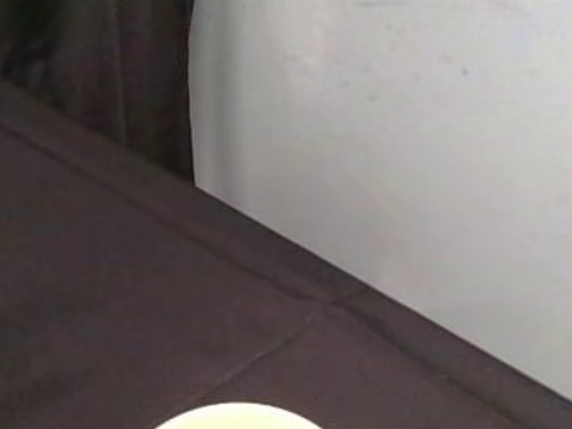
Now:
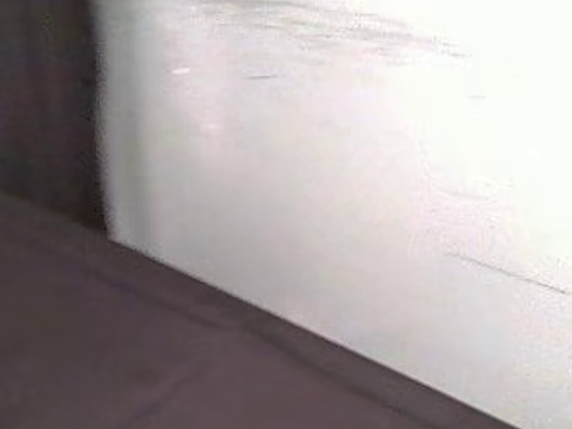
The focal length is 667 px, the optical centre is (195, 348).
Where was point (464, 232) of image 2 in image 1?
out of view
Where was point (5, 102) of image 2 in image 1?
[88, 24]
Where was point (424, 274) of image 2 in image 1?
[546, 244]
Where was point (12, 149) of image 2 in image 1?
[93, 77]
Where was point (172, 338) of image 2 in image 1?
[252, 307]
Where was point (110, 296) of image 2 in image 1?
[185, 252]
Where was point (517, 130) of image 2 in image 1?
out of view
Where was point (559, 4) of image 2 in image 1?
out of view
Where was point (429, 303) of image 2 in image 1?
[548, 277]
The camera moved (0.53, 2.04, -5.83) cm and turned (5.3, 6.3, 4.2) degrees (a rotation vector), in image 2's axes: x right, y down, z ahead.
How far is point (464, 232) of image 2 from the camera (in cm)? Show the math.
Match in image 1: out of view, so can't triangulate
Estimated depth ≈ 65.6 cm
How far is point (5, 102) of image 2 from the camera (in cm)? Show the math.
Match in image 1: (88, 24)
Lens distortion: small
With the camera's turn undone = (88, 24) rotated by (-5.3, -6.3, -4.2) degrees = (-4, 101)
Disparity in x = -4 - 5 = -9 px, too small to triangulate
Estimated depth ≈ 86.3 cm
